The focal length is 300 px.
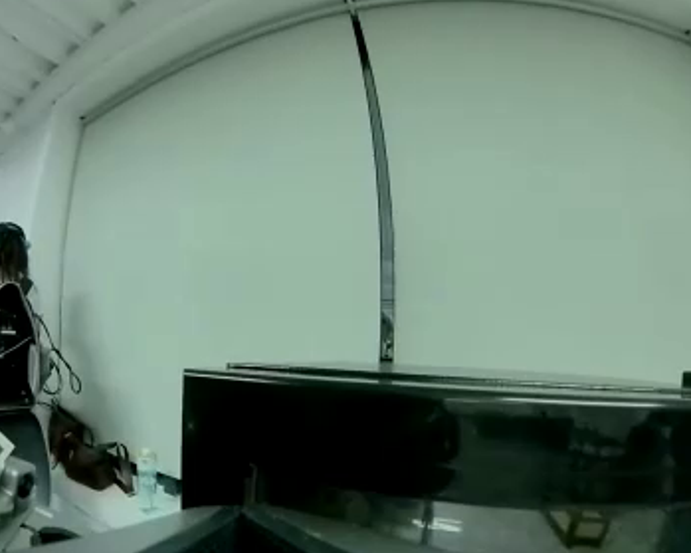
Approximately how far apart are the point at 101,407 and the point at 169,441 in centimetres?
47.2

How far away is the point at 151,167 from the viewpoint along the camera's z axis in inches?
50.25

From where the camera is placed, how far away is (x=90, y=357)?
108.4cm

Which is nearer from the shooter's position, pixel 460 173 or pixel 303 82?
pixel 460 173

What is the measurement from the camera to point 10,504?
0.224 feet

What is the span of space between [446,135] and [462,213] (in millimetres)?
287

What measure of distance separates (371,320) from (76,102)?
229.1 centimetres

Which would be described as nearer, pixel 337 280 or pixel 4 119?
pixel 337 280

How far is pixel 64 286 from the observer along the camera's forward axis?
48.60 inches

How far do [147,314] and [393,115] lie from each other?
123.9 centimetres

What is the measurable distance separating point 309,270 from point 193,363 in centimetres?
56.0

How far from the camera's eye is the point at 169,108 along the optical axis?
1357 millimetres

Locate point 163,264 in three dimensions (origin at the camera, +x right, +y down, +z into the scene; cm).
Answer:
(-74.7, -8.4, 111.8)

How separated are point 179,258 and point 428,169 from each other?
0.977 meters

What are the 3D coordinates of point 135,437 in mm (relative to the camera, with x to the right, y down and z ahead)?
(-883, 673, 939)

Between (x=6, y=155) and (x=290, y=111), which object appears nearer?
(x=290, y=111)

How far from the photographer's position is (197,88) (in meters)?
1.349

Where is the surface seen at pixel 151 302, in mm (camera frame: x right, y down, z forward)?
(-803, 75, 1084)

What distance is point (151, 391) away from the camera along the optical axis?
982mm

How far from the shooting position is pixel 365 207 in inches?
40.46

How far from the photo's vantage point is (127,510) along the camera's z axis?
2.301 ft
